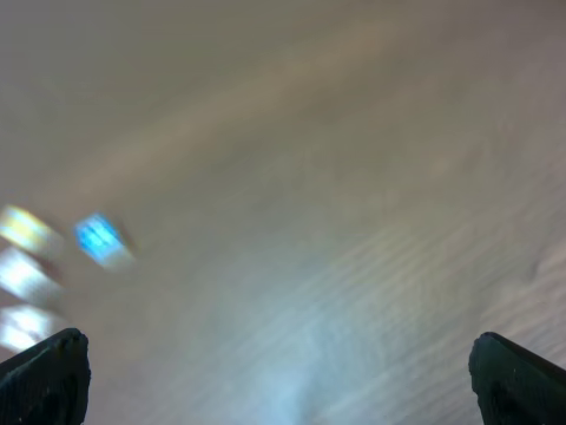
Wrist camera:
In this image, the depth of the surface at (x=14, y=361) is roughly 74 millimetres.
Seen from the camera, the surface at (x=530, y=318) lies at a depth of 308 millimetres.
Measured in 3D, the distance from the surface at (x=175, y=90) to the surface at (x=212, y=222) is 177 millimetres.
The surface at (x=534, y=221) and the surface at (x=74, y=176) are 508 millimetres apart.
The photo places the surface at (x=74, y=176) at a depth of 474 millimetres.
In this image, the depth of the surface at (x=175, y=90) is roughly 467 millimetres.
For the surface at (x=103, y=194) versus the surface at (x=534, y=221), closer to the camera is the surface at (x=534, y=221).
